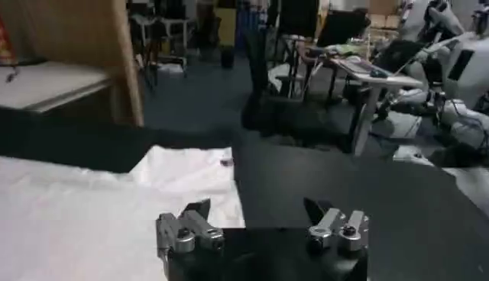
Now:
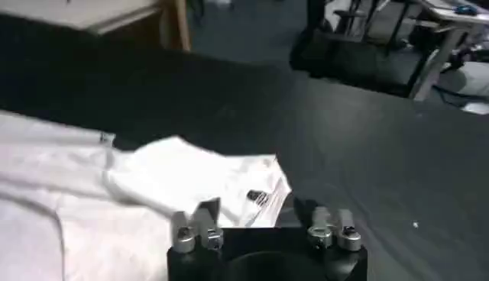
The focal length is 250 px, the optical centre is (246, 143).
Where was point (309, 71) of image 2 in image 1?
[259, 131]
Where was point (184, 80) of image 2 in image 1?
[131, 155]
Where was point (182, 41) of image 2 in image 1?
[135, 114]
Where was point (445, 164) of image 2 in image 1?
[385, 212]
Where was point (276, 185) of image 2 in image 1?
hidden
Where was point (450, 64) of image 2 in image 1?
[377, 115]
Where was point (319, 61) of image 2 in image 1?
[268, 121]
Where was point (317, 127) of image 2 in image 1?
[266, 190]
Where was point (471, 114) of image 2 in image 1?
[397, 161]
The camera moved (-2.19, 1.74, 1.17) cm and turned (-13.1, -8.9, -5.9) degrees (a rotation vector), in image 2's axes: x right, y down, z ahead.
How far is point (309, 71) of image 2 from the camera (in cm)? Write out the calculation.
Same point in image 1: (259, 131)
Lens distortion: small
Corrected for the turn = (259, 131) rotated by (13.1, 8.9, 5.9) degrees = (304, 75)
Parallax in x = 304 - 309 = -5 px, too small to triangulate
Depth: about 156.7 cm
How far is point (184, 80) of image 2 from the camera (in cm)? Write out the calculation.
Same point in image 1: (131, 155)
Lens distortion: small
Corrected for the turn = (131, 155) rotated by (13.1, 8.9, 5.9) degrees = (176, 89)
Parallax in y = 89 - 80 = 9 px, too small to triangulate
Depth: about 54.1 cm
